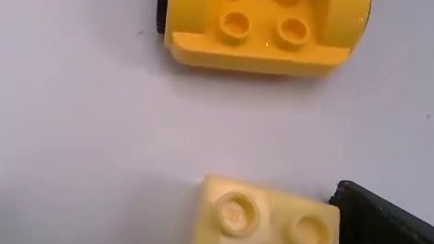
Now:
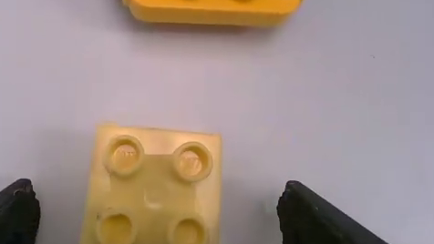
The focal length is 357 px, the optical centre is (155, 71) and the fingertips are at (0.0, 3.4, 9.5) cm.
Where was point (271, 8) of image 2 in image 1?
[318, 59]
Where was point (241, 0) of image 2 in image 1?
[287, 49]
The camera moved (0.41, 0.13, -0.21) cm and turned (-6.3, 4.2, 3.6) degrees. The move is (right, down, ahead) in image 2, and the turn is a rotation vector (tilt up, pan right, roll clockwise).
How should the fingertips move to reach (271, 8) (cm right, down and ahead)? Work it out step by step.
In image 1: (318, 59)
Lens distortion: small
With the camera's turn undone = (318, 59) rotated by (6.3, -4.2, -3.6) degrees = (287, 11)
Parallax in x = 287 - 271 = 16 px
Pixels from centre = 287 - 155 = 132 px
Depth = (focal length * move right - pixels from centre * move ahead) / parallax = (357 * 0.41 - 132 * (-0.21)) / 16 = (146.37 - (-27.72)) / 16 = 174.09 / 16 = 10.9 cm
Right of the camera = (x - centre x) * depth / focal length = (271 - 155) * 10.9 / 357 = 3.5 cm
Down from the camera = (y - centre y) * depth / focal length = (8 - 71) * 10.9 / 357 = -1.9 cm
Offset = (right, down, depth) - fingertips = (3.5, -1.9, 10.9) - (0.0, 3.4, 9.5) = (3.5, -5.3, 1.4) cm
Between the fingers? no
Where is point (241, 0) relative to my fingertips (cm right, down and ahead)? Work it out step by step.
In image 1: (287, 49)
Lens distortion: small
With the camera's turn undone = (287, 49) rotated by (6.3, -4.2, -3.6) degrees = (257, 3)
Parallax in x = 257 - 241 = 16 px
Pixels from centre = 257 - 155 = 102 px
Depth = (focal length * move right - pixels from centre * move ahead) / parallax = (357 * 0.41 - 102 * (-0.21)) / 16 = (146.37 - (-21.42)) / 16 = 167.79 / 16 = 10.5 cm
Right of the camera = (x - centre x) * depth / focal length = (241 - 155) * 10.5 / 357 = 2.5 cm
Down from the camera = (y - centre y) * depth / focal length = (0 - 71) * 10.5 / 357 = -2.1 cm
Offset = (right, down, depth) - fingertips = (2.5, -2.1, 10.5) - (0.0, 3.4, 9.5) = (2.5, -5.5, 1.0) cm
Between the fingers? no
